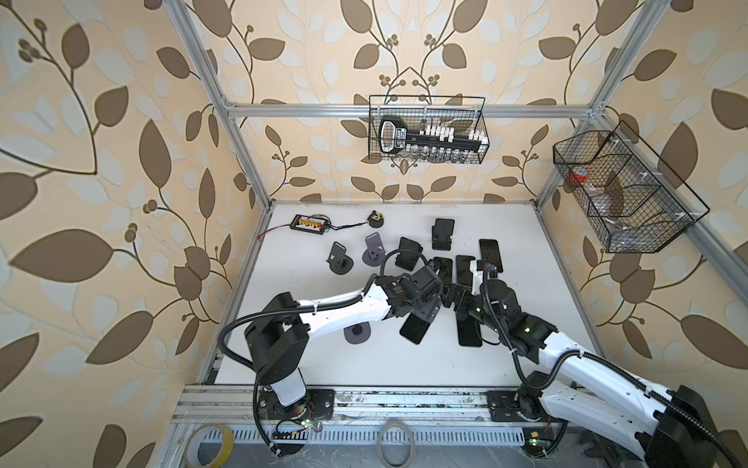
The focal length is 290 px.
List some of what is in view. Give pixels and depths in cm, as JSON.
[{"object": "black yellow round connector", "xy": [374, 216], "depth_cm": 114.4}, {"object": "red cap bottle in basket", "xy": [579, 173], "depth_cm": 89.5}]
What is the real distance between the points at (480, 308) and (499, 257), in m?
0.419
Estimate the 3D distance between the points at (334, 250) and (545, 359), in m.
0.670
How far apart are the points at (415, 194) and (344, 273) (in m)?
0.467
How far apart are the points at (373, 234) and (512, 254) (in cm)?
51.9
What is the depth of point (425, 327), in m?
0.889
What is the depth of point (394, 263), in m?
1.030
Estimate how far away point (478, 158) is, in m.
0.929
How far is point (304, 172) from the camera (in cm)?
114.7
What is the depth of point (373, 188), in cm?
121.7
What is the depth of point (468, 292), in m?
0.705
